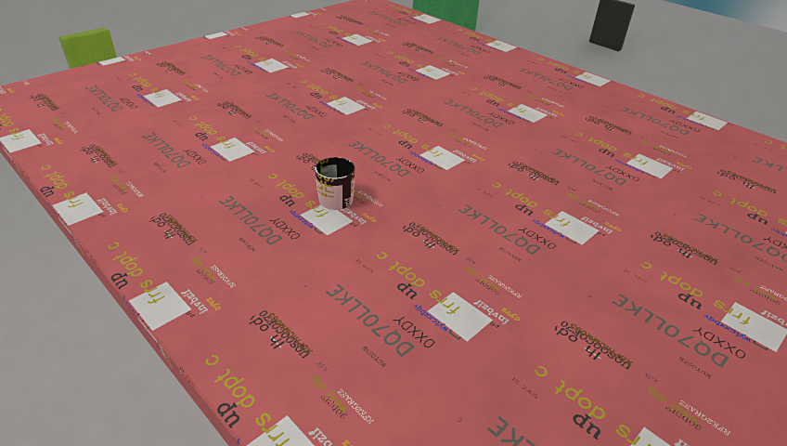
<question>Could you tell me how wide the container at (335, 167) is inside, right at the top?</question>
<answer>0.034 m</answer>
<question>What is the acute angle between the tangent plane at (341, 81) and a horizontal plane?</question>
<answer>0°</answer>
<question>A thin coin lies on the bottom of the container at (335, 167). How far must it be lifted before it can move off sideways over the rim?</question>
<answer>0.032 m</answer>
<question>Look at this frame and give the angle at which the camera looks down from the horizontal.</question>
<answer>39°</answer>
